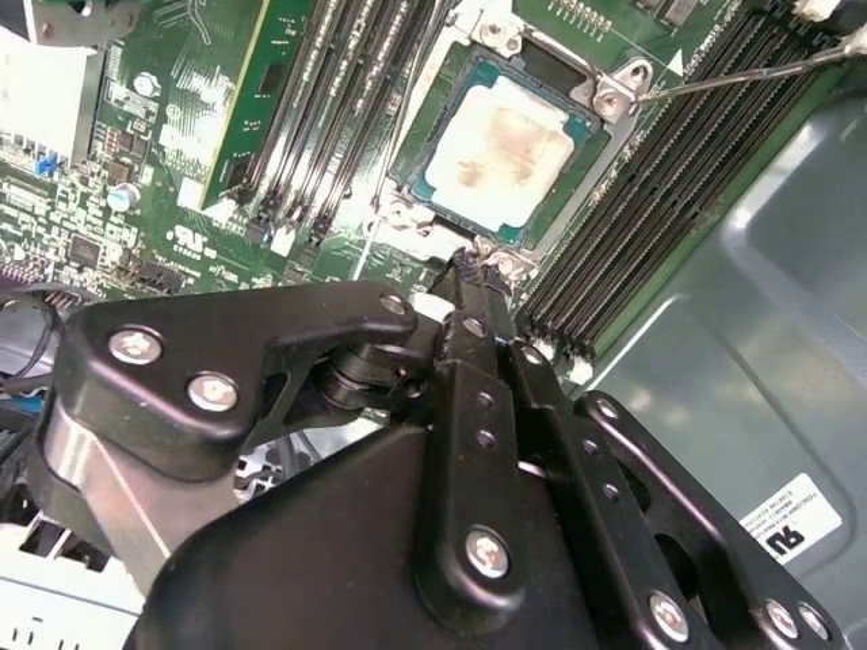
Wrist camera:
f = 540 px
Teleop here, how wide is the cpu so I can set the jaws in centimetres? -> 4.3cm
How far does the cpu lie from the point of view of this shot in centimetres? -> 18.8cm
